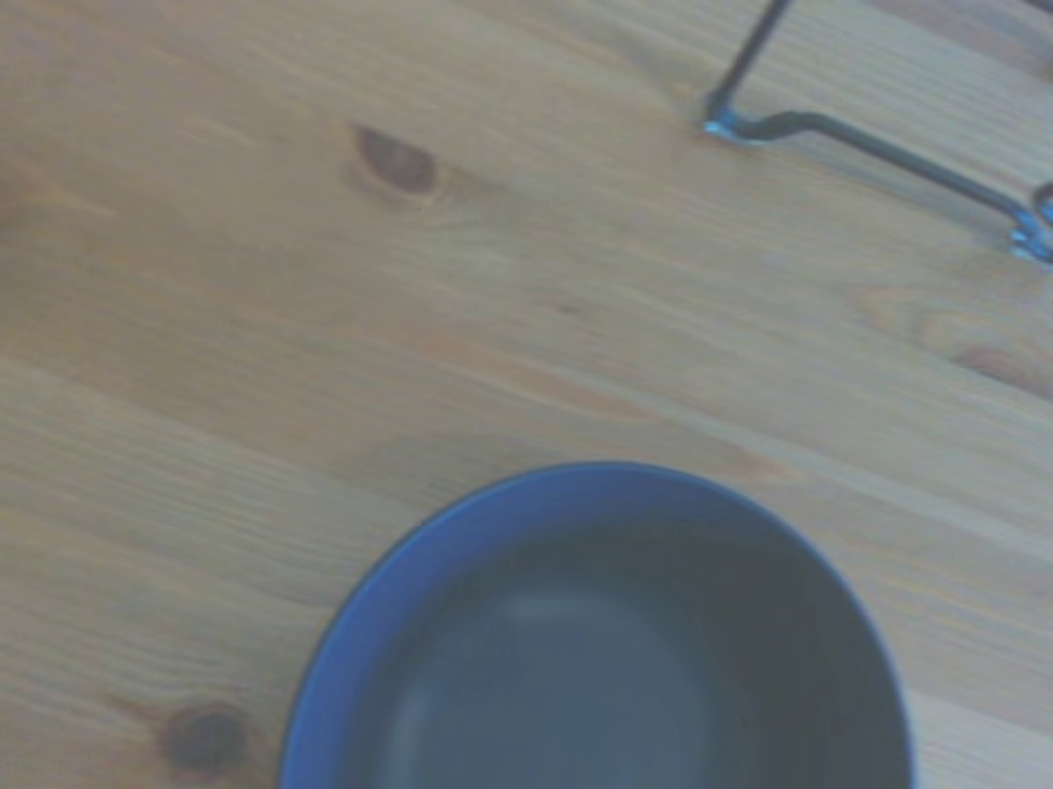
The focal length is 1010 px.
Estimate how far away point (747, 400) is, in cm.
27.3
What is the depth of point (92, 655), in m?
0.229
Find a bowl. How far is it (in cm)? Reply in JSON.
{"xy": [594, 625], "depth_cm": 24.8}
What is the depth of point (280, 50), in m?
0.277
